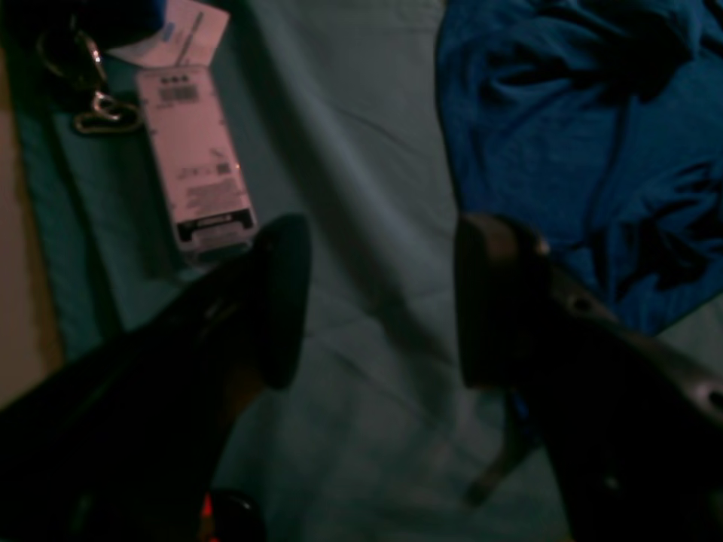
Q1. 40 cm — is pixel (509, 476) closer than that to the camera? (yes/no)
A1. Yes.

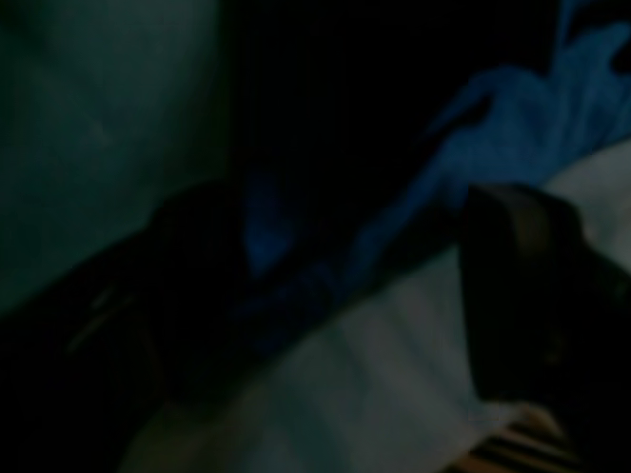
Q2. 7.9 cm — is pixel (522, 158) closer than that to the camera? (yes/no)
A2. No.

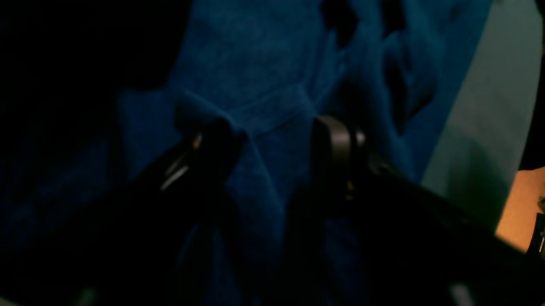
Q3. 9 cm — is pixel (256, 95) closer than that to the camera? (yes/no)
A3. No.

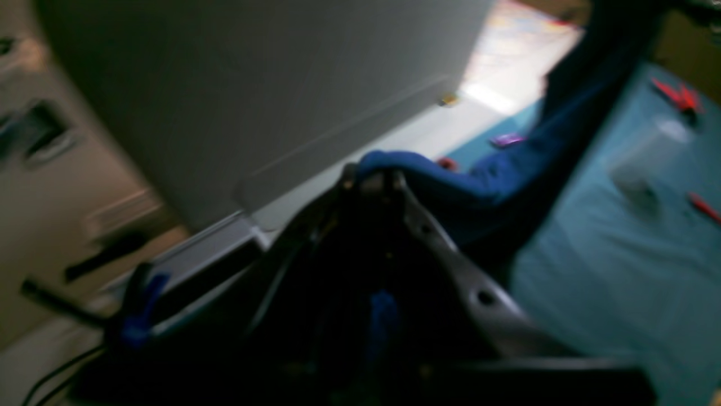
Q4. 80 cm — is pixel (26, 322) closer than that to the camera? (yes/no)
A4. Yes.

